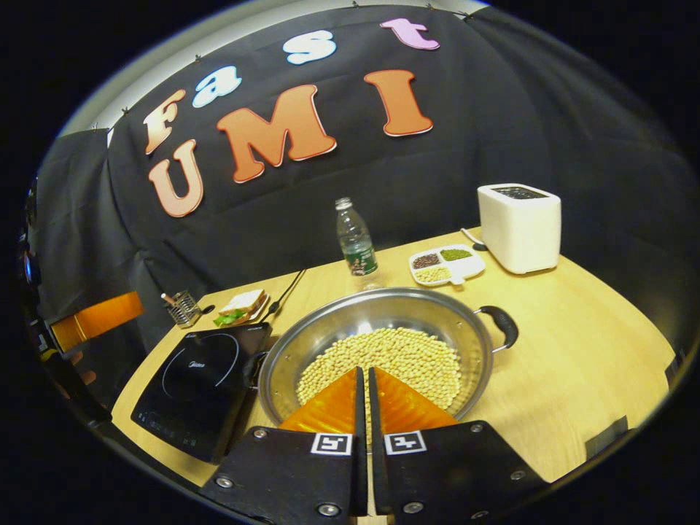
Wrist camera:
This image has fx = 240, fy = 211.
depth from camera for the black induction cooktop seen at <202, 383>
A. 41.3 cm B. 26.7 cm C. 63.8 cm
B.
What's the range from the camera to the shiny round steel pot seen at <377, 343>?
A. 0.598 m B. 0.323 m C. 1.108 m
B.
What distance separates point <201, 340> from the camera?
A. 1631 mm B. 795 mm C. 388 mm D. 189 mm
C.
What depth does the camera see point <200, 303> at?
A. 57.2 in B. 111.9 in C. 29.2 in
C.
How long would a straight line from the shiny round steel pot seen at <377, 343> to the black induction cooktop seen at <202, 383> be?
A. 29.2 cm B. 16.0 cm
A.
